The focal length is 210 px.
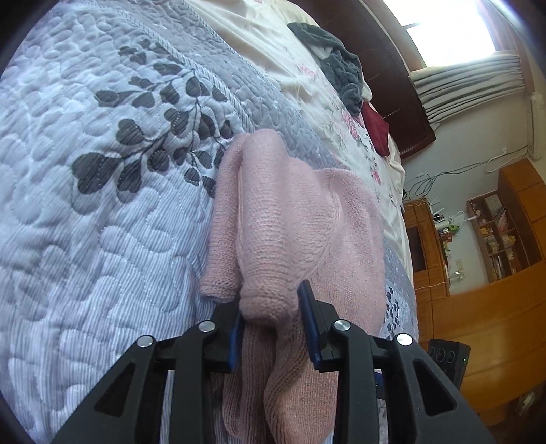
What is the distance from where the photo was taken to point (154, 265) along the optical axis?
10.8cm

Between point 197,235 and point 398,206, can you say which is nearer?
point 197,235

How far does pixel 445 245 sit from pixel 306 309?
9.323 feet

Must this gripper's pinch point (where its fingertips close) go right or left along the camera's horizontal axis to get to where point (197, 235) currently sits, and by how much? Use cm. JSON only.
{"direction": "left", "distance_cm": 5.2}

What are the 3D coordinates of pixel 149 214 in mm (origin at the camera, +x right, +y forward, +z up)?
(-78, 115, 11)

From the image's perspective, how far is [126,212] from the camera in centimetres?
10.1

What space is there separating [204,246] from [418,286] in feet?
6.833

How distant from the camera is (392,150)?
4.036 ft

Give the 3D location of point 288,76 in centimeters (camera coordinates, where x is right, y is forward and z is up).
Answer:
(3.2, 35.2, 32.7)

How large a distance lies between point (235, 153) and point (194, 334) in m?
0.148

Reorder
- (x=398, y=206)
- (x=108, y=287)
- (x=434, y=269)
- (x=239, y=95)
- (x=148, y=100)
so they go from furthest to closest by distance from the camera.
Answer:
(x=434, y=269) → (x=398, y=206) → (x=239, y=95) → (x=148, y=100) → (x=108, y=287)

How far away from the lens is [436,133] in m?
1.356

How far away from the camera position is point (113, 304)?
81mm

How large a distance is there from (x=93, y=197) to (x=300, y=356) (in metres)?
0.139

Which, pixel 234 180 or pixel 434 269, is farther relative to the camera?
pixel 434 269

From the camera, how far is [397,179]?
1.237 m

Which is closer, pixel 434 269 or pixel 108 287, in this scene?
pixel 108 287

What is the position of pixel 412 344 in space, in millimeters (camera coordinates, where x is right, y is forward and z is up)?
(55, 60, -44)

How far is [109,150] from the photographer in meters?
0.090

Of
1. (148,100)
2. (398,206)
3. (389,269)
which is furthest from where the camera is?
(398,206)

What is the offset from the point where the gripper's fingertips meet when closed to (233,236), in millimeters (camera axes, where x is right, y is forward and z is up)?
(-25, 6, 32)

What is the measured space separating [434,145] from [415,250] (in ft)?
3.619

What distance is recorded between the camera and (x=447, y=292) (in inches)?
52.50

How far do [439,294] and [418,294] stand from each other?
0.704 ft

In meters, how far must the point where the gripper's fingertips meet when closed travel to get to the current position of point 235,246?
0.035

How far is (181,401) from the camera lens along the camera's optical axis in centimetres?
4.1

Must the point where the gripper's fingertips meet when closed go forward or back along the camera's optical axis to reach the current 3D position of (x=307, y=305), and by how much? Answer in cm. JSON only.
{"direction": "back", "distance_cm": 3.6}
